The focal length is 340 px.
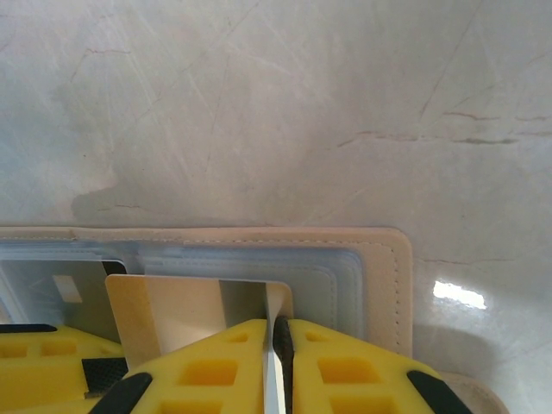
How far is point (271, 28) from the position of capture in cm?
6.7

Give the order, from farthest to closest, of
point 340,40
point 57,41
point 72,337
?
point 72,337
point 57,41
point 340,40

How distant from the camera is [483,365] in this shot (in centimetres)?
8.2

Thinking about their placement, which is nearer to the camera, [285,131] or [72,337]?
[285,131]

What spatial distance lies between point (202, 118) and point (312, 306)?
5.5cm

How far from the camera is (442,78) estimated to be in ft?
0.20

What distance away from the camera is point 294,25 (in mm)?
66

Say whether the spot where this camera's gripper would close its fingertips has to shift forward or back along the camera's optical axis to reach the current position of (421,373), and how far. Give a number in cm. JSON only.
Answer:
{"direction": "back", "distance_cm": 3.0}

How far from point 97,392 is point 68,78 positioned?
0.10 m

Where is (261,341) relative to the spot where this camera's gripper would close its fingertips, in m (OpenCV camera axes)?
(-0.004, -0.005, -0.017)

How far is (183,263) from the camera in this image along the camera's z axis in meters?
0.10

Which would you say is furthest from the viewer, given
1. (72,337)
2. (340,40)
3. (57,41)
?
(72,337)

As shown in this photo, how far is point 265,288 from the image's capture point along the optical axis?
8.9 centimetres

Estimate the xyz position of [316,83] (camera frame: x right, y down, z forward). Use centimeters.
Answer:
(0.9, -2.5, 6.9)

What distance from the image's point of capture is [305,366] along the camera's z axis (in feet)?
0.21

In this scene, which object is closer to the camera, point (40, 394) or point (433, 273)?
point (433, 273)

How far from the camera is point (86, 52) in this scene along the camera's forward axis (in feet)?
0.27

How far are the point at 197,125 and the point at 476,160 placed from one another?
6.1 cm

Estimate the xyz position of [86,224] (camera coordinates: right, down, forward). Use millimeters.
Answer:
(-60, 5, 108)

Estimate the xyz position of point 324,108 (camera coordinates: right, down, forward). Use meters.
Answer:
(0.011, -0.021, 0.070)

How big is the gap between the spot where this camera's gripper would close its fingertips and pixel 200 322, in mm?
23

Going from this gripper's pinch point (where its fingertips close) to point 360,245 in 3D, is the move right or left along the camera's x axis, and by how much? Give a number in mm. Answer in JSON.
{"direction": "right", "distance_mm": 19}

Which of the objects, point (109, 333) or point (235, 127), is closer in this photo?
point (235, 127)

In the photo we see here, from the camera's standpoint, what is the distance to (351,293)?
3.35 inches

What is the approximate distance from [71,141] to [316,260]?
0.08 meters

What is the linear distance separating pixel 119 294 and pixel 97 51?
67mm
